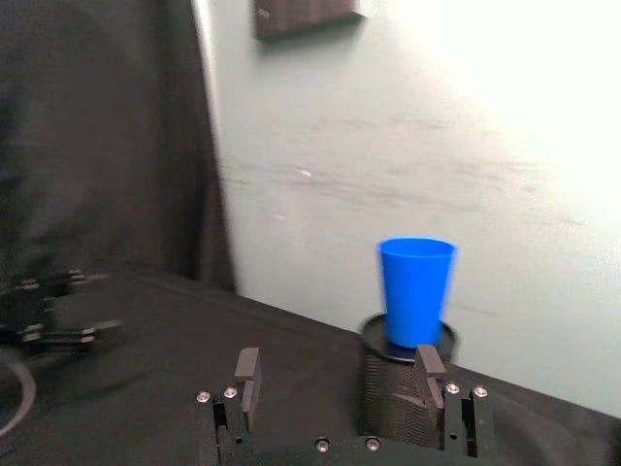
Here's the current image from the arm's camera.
Of pixel (x=46, y=54) and the blue cup at (x=416, y=289), the more distant from the viewpoint is pixel (x=46, y=54).
In camera coordinates, pixel (x=60, y=319) has a depth of 583 mm.
Pixel (x=66, y=52) has a depth from the camera of 731 mm.
Pixel (x=275, y=308) has a depth from the camera of 612 mm.
Between pixel (x=16, y=26) and pixel (x=259, y=281), the one that comes first in depth is pixel (x=16, y=26).
Along the camera's viewing axis, pixel (x=428, y=163) is 688 mm out.
